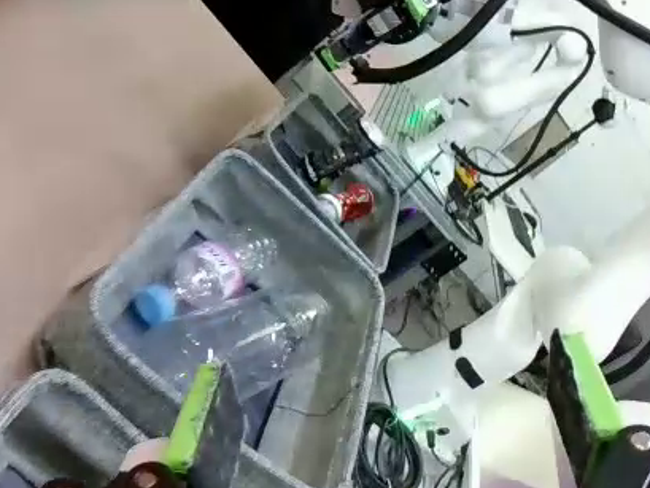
* **camera depth of point [73, 180] (inches):** 19.4
* **point [571, 191] ↔ point [75, 398] distance (inches):** 138.7
* **point [5, 447] distance to camera (inches):** 12.0
* **closer to viewer point [571, 191] vs point [563, 46]:** point [563, 46]
* **point [326, 404] depth (inches):** 20.0
